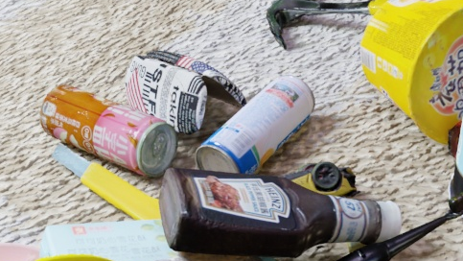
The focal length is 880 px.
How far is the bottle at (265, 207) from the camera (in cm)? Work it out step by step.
Opposite edges: (159, 210), (401, 226)
Actual size ≈ 19.3 cm
Size in pixels = √((401 − 159)² + (226 − 210)²) = 243 px
Distance from the camera = focal length × actual size ÷ size in pixels = 880 × 19.3 ÷ 243 = 69.9 cm
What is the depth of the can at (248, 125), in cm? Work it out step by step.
Opposite edges: (206, 170), (303, 81)
Actual size ≈ 12.8 cm
Size in pixels = √((303 − 206)² + (170 − 81)²) = 132 px
Distance from the camera = focal length × actual size ÷ size in pixels = 880 × 12.8 ÷ 132 = 85.3 cm
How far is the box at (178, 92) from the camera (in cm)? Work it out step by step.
Opposite edges: (143, 55), (240, 107)
Actual size ≈ 11.4 cm
Size in pixels = √((240 − 143)² + (107 − 55)²) = 110 px
Distance from the camera = focal length × actual size ÷ size in pixels = 880 × 11.4 ÷ 110 = 91.2 cm
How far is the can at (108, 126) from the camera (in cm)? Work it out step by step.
Opposite edges: (43, 101), (174, 156)
Actual size ≈ 14.3 cm
Size in pixels = √((174 − 43)² + (156 − 101)²) = 142 px
Distance from the camera = focal length × actual size ÷ size in pixels = 880 × 14.3 ÷ 142 = 88.6 cm
